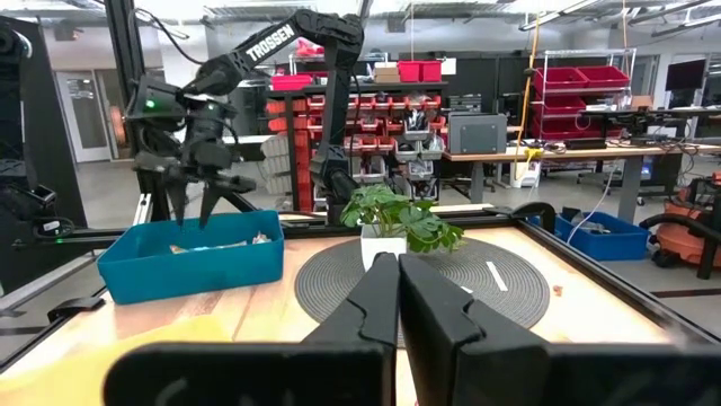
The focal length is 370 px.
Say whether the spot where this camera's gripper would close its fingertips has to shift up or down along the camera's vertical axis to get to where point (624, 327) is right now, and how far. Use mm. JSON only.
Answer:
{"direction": "down", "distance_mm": 123}

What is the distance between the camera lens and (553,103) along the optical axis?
355.1cm

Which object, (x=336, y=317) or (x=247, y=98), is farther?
(x=247, y=98)

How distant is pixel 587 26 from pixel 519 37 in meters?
0.85

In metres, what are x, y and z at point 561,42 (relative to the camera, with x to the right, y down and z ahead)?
(2.535, -2.057, 4.589)

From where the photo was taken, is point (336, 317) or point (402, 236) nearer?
point (336, 317)

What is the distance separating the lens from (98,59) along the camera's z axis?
4114mm

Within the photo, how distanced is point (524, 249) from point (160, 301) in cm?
58.7

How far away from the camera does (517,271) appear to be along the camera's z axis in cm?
55.5

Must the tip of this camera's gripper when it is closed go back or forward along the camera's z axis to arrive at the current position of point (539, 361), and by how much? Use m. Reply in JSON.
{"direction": "back", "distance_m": 0.072}

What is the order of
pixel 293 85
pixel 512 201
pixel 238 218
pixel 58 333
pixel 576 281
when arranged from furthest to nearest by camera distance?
pixel 512 201 → pixel 293 85 → pixel 238 218 → pixel 576 281 → pixel 58 333

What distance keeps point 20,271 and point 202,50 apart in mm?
3191

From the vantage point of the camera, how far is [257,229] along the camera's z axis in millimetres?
683

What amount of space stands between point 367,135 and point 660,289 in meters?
1.97

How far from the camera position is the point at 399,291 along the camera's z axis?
3.22 inches

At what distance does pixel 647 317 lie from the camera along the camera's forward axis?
1.435ft

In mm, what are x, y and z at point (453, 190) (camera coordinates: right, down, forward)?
(891, -141, 3554)

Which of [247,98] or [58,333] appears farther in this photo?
[247,98]

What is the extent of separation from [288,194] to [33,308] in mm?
1710

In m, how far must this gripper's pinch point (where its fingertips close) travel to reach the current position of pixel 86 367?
0.33

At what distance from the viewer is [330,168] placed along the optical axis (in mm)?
705

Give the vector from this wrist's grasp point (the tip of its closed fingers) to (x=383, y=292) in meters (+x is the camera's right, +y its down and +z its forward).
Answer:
(-0.006, 0.000, -0.031)

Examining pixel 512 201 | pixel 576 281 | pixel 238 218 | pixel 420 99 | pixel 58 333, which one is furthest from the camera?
pixel 512 201

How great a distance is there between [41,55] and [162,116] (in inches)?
113.91

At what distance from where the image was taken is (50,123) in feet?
8.32

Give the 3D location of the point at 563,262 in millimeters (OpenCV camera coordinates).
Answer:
(328, 94, 590)

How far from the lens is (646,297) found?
0.46m
